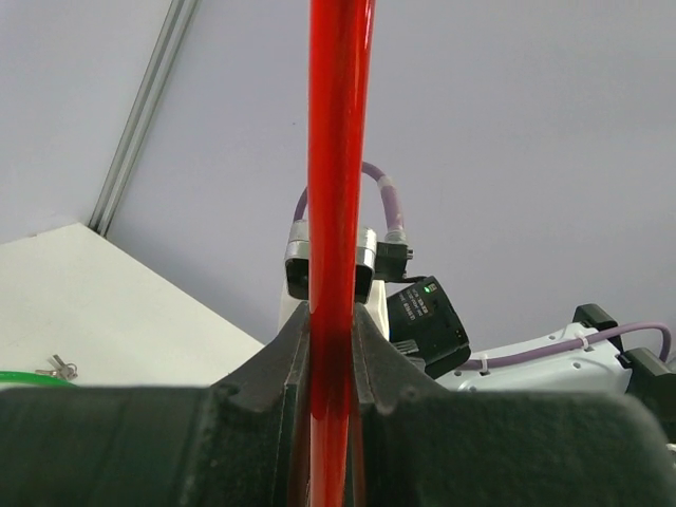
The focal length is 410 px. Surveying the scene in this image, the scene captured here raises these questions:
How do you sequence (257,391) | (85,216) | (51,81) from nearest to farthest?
(257,391)
(51,81)
(85,216)

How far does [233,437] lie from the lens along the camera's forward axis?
0.138ft

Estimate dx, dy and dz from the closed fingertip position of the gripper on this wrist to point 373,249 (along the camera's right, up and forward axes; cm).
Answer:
(1.9, 2.3, 4.9)

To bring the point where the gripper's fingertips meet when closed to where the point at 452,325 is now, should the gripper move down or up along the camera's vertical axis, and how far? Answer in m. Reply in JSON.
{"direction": "down", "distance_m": 0.026}

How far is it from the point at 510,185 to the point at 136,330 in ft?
2.14

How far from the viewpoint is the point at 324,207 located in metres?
0.10

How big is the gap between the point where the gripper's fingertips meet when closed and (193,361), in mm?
584

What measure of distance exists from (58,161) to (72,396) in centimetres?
77.1

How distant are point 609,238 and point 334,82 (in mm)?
749

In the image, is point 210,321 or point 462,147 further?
point 210,321

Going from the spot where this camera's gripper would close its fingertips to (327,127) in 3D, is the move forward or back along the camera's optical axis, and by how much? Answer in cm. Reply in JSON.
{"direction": "back", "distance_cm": 6.3}

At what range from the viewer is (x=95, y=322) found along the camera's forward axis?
0.62 metres

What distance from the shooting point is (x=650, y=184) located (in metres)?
0.64

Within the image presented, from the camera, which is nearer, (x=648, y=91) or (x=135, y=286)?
(x=648, y=91)

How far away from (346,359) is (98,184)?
0.83 m

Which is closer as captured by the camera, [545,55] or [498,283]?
[545,55]

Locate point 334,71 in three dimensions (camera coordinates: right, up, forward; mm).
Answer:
(-1, 38, 81)

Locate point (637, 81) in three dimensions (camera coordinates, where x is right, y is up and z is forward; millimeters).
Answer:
(441, 264, 602)

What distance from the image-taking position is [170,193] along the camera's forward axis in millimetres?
797

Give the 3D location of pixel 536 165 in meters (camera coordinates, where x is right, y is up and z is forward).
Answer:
(0.317, 0.154, 0.662)

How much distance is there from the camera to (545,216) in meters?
0.69

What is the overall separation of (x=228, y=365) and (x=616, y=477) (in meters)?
0.72

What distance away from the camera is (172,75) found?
0.72 metres

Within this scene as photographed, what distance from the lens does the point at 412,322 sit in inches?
10.91

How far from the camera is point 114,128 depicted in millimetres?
724

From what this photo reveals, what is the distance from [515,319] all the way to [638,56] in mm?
452

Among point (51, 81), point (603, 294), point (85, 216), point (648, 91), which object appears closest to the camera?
point (51, 81)
